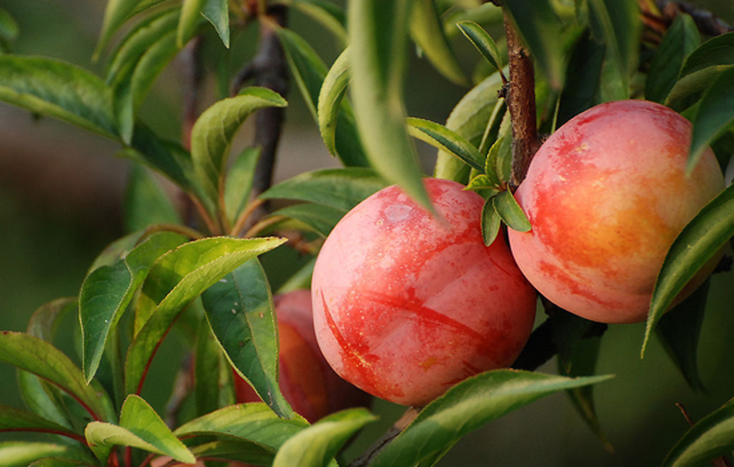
Q1. Tell me how far into the scene the green leaf at <180, 291> sits, measured from the camera. Use a full sentence.
A1. The camera sees the green leaf at <180, 291> at a depth of 10.1 inches.

Q2. Okay, how far behind the surface at <399, 10> does the ripe peach at <417, 296> sit? Use a full sentence.
A2. The ripe peach at <417, 296> sits deeper in the scene than the surface at <399, 10>, by 2.3 inches.

Q3. what depth is the surface at <513, 323> at
Use a full sentence.
A3. From where the picture was taken, the surface at <513, 323> is about 9.7 inches away.

Q4. What's the camera-distance offset of the surface at <210, 376> beyond the surface at <413, 291>? Use a full sentence.
A4. The difference in camera distance, the surface at <210, 376> minus the surface at <413, 291>, is 2.8 inches.

Q5. What is the direct line distance between the ripe peach at <417, 296> and the green leaf at <180, 291>? Use a full sentence.
A5. As the crow flies, the ripe peach at <417, 296> to the green leaf at <180, 291> is 2.3 inches.

